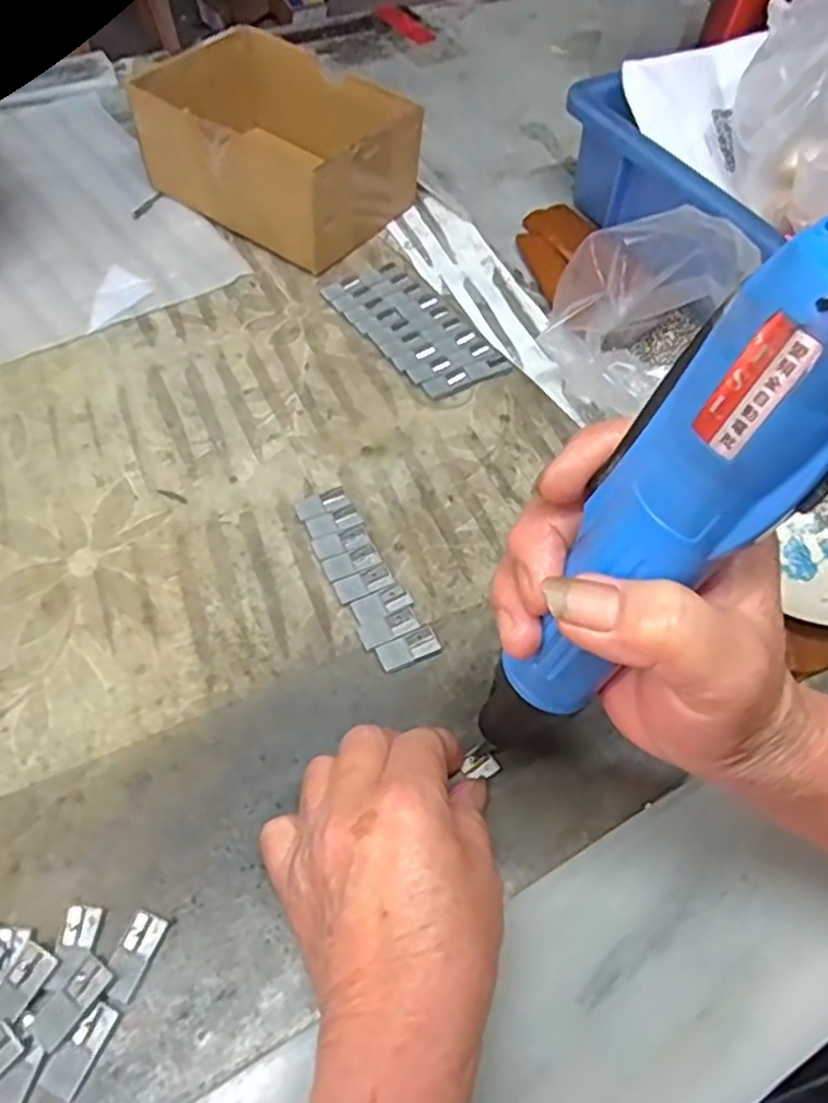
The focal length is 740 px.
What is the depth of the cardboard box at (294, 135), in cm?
51.3
